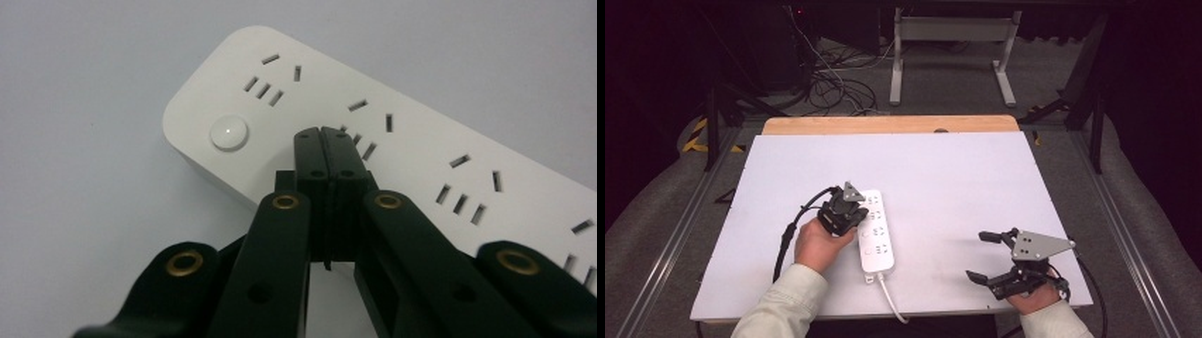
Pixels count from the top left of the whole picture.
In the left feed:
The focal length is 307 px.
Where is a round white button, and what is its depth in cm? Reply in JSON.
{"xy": [230, 132], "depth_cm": 11.8}
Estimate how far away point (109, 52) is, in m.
0.18
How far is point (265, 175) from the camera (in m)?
0.11
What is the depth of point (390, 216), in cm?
6.9
